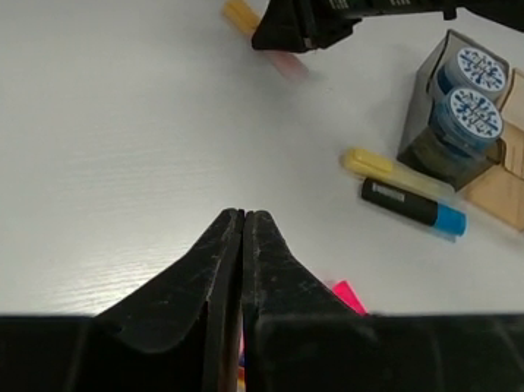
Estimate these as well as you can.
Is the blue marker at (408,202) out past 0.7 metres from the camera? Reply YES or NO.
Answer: NO
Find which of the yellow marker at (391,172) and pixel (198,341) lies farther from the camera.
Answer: the yellow marker at (391,172)
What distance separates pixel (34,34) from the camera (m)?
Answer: 0.484 metres
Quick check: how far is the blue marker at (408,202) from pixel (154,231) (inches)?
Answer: 9.3 inches
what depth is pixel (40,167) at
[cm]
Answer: 42.9 centimetres
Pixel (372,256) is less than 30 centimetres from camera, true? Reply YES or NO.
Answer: NO
